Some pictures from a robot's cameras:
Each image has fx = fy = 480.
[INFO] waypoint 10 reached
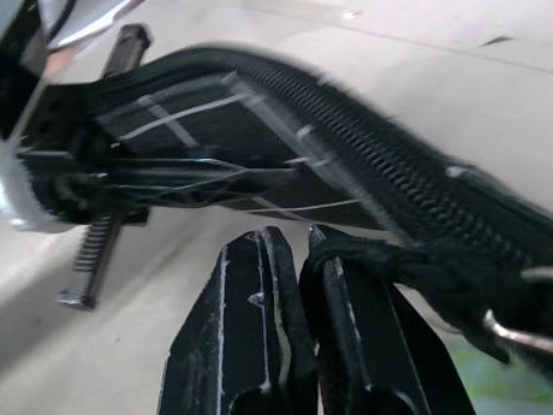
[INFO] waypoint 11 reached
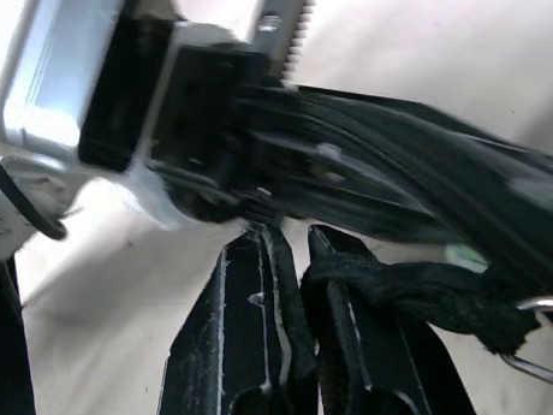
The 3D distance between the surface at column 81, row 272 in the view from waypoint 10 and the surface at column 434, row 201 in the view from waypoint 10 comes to 137mm.
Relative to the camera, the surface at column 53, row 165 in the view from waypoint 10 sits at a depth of 150mm.
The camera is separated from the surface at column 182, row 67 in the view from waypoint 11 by 106mm.
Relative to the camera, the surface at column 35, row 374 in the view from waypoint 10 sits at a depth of 249mm.
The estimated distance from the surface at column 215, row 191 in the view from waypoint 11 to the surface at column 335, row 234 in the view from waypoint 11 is 38mm.
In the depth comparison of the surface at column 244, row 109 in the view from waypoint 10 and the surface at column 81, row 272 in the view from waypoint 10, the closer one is the surface at column 244, row 109 in the view from waypoint 10.
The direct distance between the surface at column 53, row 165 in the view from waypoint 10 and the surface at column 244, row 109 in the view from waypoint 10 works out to 76mm.
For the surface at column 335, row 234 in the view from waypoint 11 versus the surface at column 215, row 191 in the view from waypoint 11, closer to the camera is the surface at column 335, row 234 in the view from waypoint 11.
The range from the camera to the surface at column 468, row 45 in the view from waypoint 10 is 273mm.
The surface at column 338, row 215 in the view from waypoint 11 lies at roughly 110mm from the camera.
